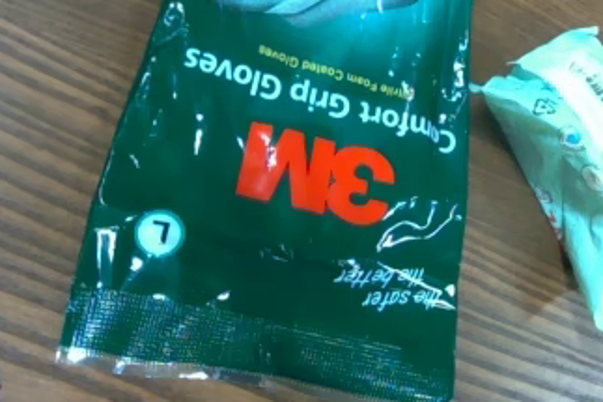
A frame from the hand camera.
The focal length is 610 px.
[request] Along the tool's pointing axis, how far past the tip is the pale green packet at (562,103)?
[reply] 165 mm
[request] How far to the left or right of where the gripper is pointing is the green glove pack at (267,275)?
[reply] Left: 24 mm
[request] Forward gap along the gripper's pointing direction between gripper tips and the green glove pack at (267,275)?
[reply] 100 mm
[request] left or right for the pale green packet
[reply] Right
